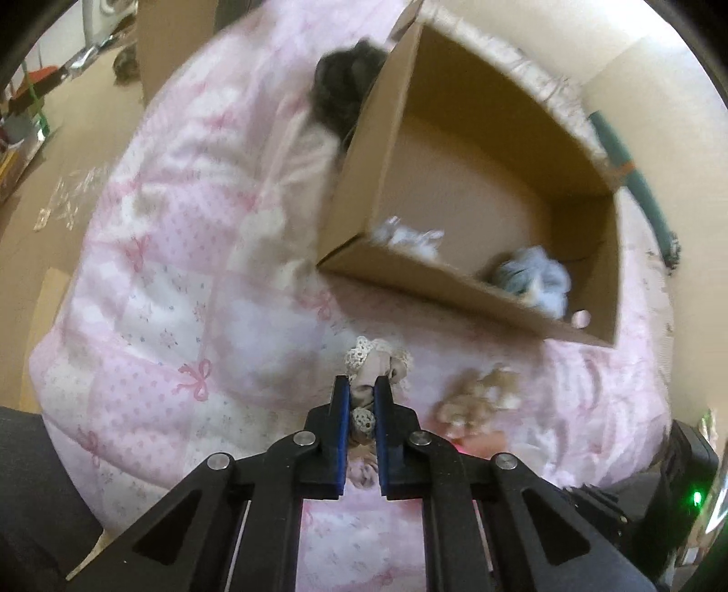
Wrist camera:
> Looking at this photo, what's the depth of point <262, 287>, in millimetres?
Looks like 157 millimetres.
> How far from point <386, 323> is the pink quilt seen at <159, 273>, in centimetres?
Around 14.9 centimetres.
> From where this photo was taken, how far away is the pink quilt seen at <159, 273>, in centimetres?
About 13.6 centimetres.
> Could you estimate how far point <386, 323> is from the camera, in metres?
0.185 metres from the camera.
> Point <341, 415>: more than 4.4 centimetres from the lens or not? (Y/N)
Y
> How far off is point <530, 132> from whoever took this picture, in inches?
About 7.4 inches from the camera.
